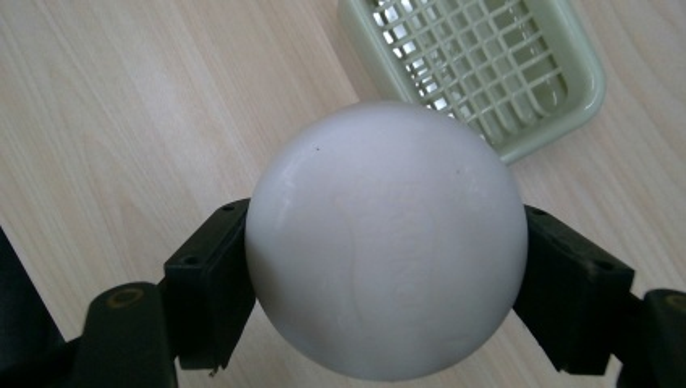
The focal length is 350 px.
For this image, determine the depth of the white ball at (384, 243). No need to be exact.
3 inches.
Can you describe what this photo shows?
A black gripper holds a smooth, round, whitish object between its two jaws, above a light wood-grain surface. A pale green plastic basket with a grid bottom sits behind it, partly out of frame.
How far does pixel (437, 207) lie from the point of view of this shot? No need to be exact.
3 inches.
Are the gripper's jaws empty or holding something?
Holding something
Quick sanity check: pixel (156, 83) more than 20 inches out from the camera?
No.
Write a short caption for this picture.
Gripper holding a round white object
